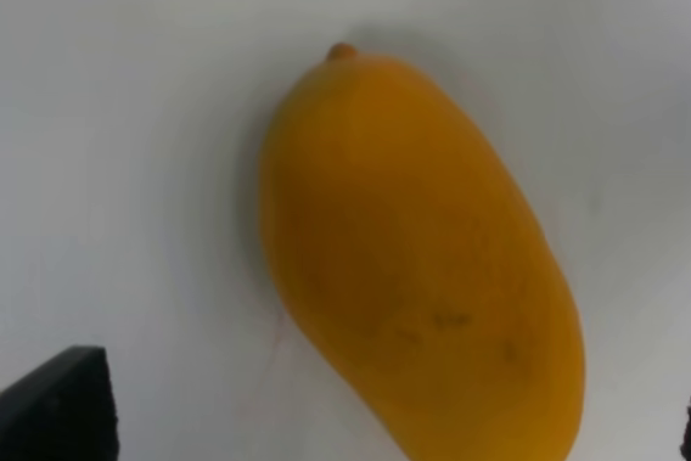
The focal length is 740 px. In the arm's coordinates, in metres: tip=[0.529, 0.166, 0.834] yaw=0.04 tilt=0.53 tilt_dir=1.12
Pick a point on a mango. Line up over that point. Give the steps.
Mango: pixel (414, 279)
Where the gripper would land: (329, 359)
Error right in the picture ≈ 0.016 m
Error up in the picture ≈ 0.019 m
Picture right, in the arm's axes = (cos(yaw), sin(yaw)) = (cos(0.04), sin(0.04)) = (0.999, 0.040)
Picture up, in the arm's axes = (-sin(yaw), cos(yaw)) = (-0.040, 0.999)
Move = error right × picture right + error up × picture up = 0.016 × (0.999, 0.040) + 0.019 × (-0.040, 0.999) = (0.015, 0.020) m
Target = tip + move = (0.529, 0.166) + (0.015, 0.020) = (0.544, 0.186) m
Distance to move = √(0.015² + 0.020²) = 0.025 m
Lined up before moving (within 0.02 m)? 0.025 ≥ 0.02, so no
